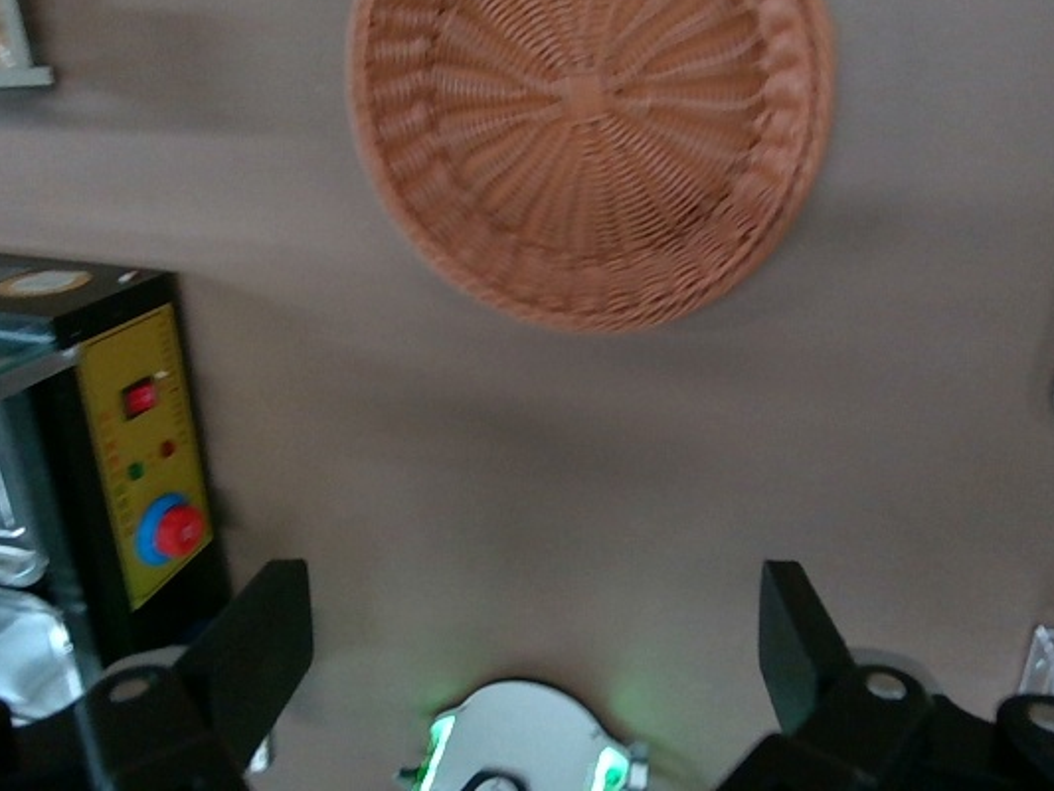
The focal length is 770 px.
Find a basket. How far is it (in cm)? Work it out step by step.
Position in the image: (590, 76)
Edge pixels: (349, 87), (833, 87)
Span in the image = 833 - 349 = 484 px
Physical span ≈ 29.4 cm
Distance from the camera = focal length × physical span / span in the image = 770 × 29.4 / 484 = 46.8 cm
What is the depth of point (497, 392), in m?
0.60
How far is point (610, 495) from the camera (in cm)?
61.2
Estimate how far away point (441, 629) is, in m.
0.70
